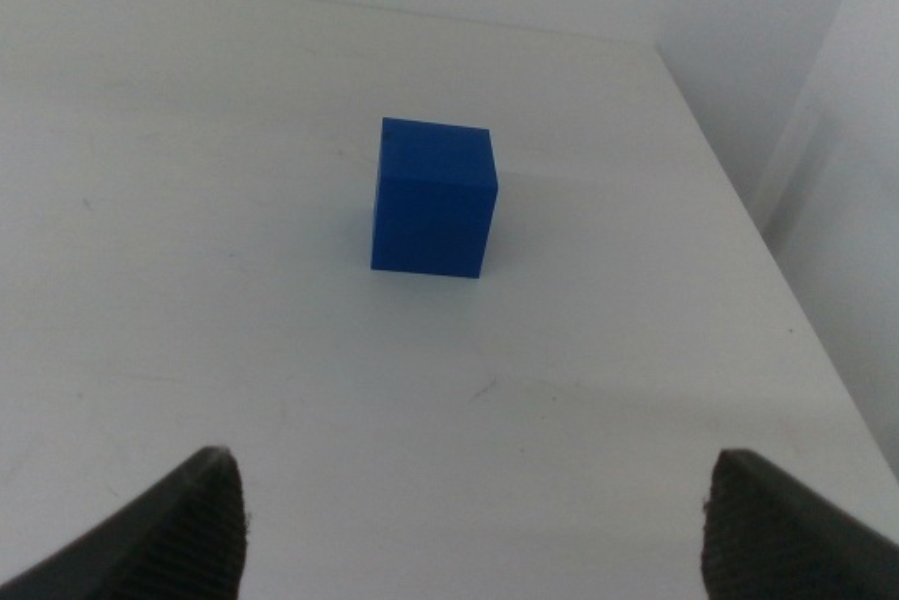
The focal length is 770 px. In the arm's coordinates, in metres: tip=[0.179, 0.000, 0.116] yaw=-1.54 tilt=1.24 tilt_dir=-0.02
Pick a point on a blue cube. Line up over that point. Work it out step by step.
Blue cube: pixel (430, 199)
Where the gripper would land: below the picture
Offset right in the picture ≈ 0.002 m
Offset up in the picture ≈ 0.212 m
Picture right, in the arm's axes = (cos(yaw), sin(yaw)) = (cos(-1.54), sin(-1.54)) = (0.031, -1.000)
Picture up, in the arm's axes = (-sin(yaw), cos(yaw)) = (1.000, 0.031)
Move = offset right · picture right + offset up · picture up = 0.002 · (0.031, -1.000) + 0.212 · (1.000, 0.031) = (0.212, 0.005) m
Goal = tip + move = (0.179, 0.000) + (0.212, 0.005) = (0.391, 0.005) m
Distance to move = √(0.212² + 0.005²) = 0.212 m
Lined up already (within 0.02 m)? 0.212 ≥ 0.02, so no
